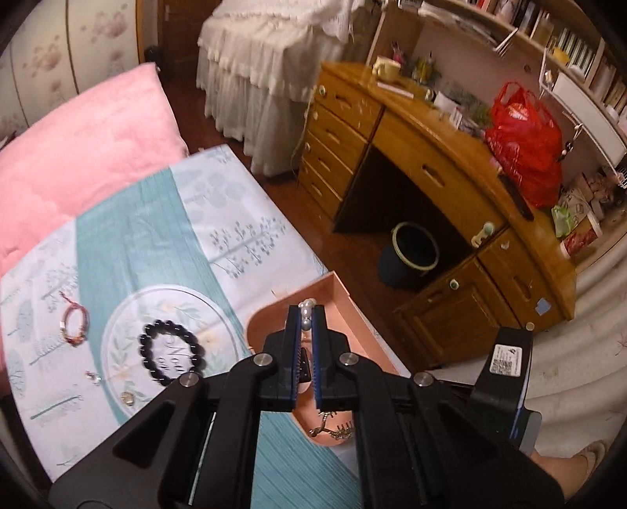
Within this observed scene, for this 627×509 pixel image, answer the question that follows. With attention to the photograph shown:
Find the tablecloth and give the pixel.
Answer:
[137, 242]

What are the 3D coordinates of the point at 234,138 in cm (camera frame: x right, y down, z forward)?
(-49.9, -73.7, 148.5)

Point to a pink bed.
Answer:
(86, 149)

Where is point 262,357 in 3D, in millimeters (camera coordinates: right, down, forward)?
(-16, 38, 76)

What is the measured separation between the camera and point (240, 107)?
1199 mm

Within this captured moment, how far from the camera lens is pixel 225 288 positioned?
12.00 inches

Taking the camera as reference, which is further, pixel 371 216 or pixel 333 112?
pixel 371 216

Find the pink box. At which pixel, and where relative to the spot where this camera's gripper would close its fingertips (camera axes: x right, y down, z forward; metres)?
[345,302], offset (0.047, 0.034, 0.160)

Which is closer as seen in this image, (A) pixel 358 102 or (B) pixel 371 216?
(A) pixel 358 102

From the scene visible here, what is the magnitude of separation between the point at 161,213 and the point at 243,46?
116.6cm

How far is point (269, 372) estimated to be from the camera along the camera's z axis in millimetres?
71

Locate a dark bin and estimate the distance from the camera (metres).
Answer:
(411,250), 1.066 metres

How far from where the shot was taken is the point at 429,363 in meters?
0.917

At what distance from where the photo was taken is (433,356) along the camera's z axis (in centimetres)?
88.5

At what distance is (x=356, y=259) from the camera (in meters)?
1.170

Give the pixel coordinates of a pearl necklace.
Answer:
[307,307]

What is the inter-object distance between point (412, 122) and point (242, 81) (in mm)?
999

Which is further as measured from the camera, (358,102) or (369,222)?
(369,222)

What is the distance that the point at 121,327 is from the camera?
241mm

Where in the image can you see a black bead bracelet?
(173, 352)

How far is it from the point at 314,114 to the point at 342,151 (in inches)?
8.43

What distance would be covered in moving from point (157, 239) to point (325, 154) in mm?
830

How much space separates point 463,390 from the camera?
0.156m
